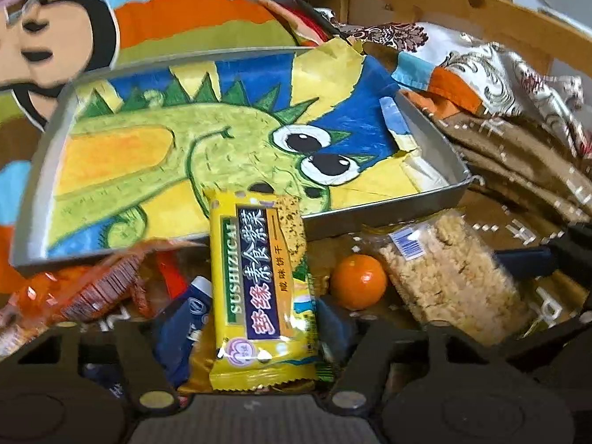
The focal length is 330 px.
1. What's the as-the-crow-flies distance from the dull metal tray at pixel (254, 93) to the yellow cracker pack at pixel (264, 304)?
about 27.2 cm
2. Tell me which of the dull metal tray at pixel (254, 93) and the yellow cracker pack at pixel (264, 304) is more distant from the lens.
the dull metal tray
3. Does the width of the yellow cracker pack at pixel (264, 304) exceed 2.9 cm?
yes
